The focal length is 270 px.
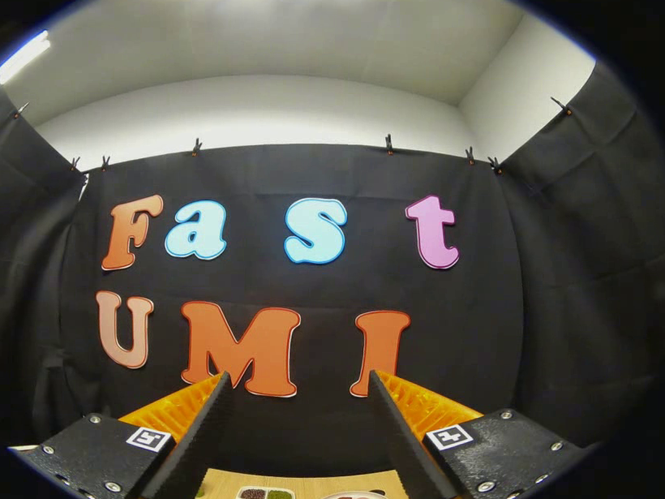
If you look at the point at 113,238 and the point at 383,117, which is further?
the point at 383,117

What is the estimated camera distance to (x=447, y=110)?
1800mm

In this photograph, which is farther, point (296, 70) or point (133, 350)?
point (296, 70)

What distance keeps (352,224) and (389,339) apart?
1.295 feet

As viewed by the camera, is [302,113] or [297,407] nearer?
[297,407]

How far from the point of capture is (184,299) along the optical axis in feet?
2.30

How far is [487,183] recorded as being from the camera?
0.91 metres

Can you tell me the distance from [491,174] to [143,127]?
2.11m

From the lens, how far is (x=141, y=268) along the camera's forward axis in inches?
29.13

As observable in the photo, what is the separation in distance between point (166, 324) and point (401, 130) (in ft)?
6.01

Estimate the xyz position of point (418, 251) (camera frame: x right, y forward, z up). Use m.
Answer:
(0.263, 0.780, -0.003)

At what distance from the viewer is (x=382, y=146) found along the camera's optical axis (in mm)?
1017

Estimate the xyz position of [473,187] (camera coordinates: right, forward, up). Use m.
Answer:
(0.544, 0.898, 0.275)

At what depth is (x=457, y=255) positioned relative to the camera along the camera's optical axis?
78.6cm

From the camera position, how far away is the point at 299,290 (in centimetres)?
71.3

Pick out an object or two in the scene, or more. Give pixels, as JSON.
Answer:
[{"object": "wooden table", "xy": [304, 490]}]

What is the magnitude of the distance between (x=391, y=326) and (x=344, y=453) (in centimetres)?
48.7

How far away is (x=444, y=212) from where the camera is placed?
82.8 centimetres
